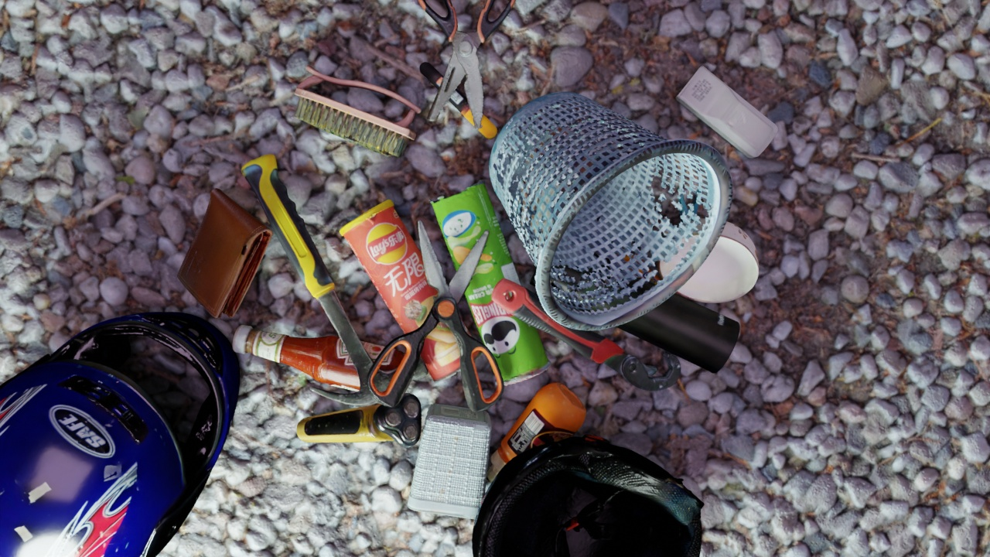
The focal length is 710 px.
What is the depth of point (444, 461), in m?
0.811
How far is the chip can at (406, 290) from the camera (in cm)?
84.4
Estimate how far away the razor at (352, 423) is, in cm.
84.4
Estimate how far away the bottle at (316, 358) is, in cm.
85.5
